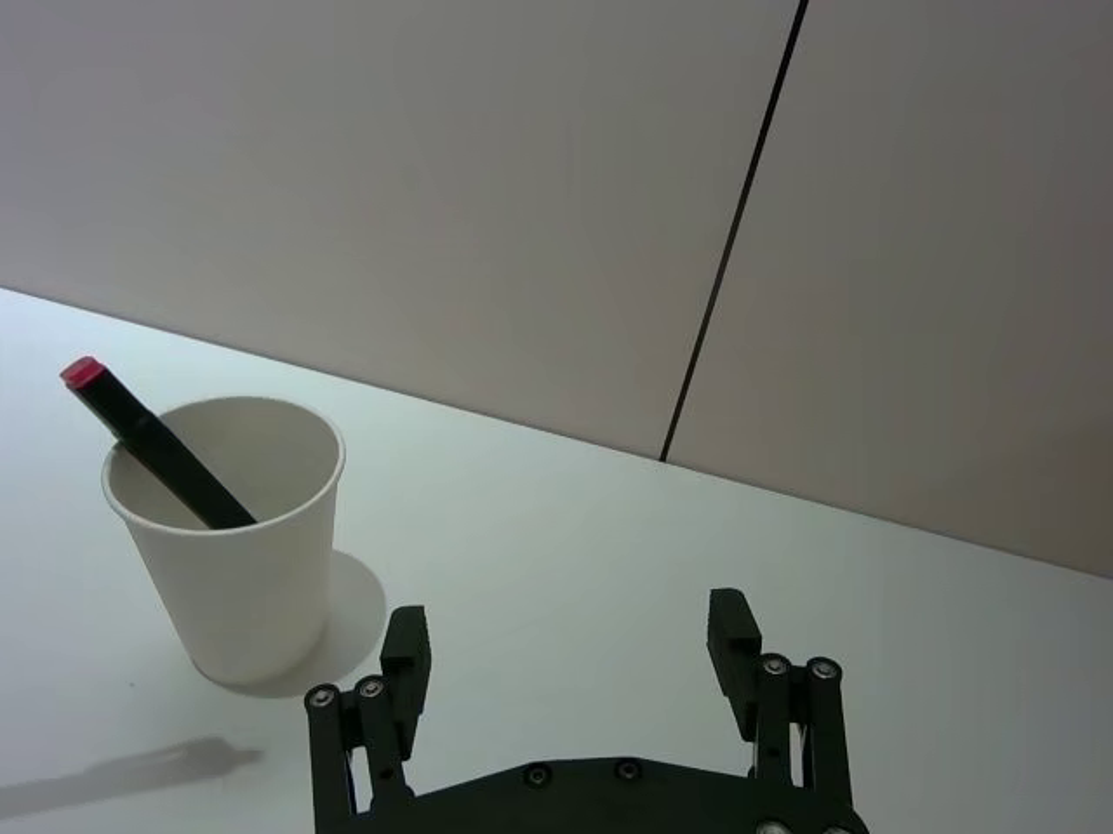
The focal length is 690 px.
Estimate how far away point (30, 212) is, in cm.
50.6
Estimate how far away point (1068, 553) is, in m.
0.46
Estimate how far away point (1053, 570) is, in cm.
47.1
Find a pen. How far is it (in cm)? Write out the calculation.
Position in the image: (166, 456)
Edges: (141, 464), (173, 432)
Size in pixels = √((173 − 141)² + (464 − 432)²) = 45 px
Actual size ≈ 1.7 cm
Distance = focal length × actual size ÷ size in pixels = 690 × 1.7 ÷ 45 = 26.1 cm
